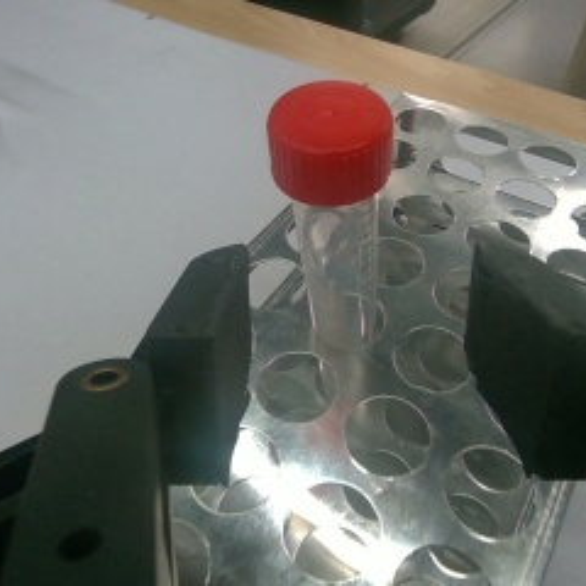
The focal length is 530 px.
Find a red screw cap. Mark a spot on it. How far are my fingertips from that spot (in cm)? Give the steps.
Where the fingertips would meet: at (363, 323), depth ≈ 11.2 cm
Red screw cap: at (330, 128), depth ≈ 8.4 cm
Forward = object depth - fingertip depth = 8.4 - 11.2 = -2.8 cm
Right of the fingertips ≈ -0.7 cm
Down from the fingertips ≈ -3.3 cm
Straight-line distance = √(forward² + right² + down²) = √((-2.8)² + (-0.7)² + (-3.3)²) = 4.4 cm
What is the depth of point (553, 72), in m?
1.732
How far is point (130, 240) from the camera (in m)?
0.259
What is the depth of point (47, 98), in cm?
34.4
